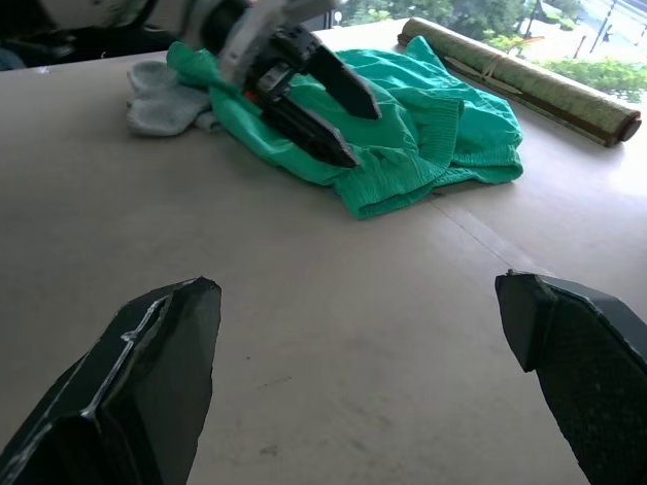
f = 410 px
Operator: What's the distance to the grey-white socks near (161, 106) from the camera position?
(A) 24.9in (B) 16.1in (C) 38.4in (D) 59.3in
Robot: B
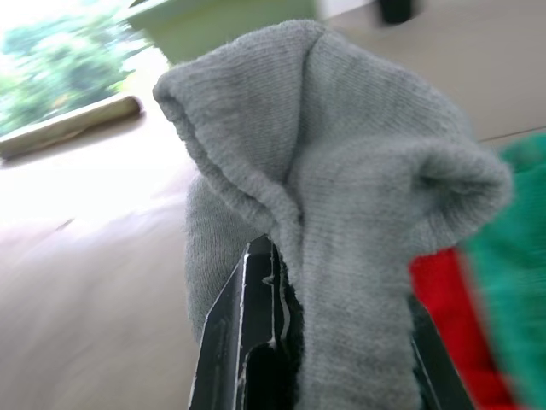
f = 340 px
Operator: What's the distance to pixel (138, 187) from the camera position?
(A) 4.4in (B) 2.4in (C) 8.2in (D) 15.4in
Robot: D
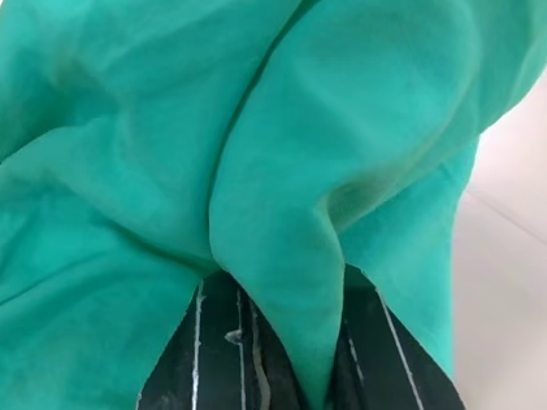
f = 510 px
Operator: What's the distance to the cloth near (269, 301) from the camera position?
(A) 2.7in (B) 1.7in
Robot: A
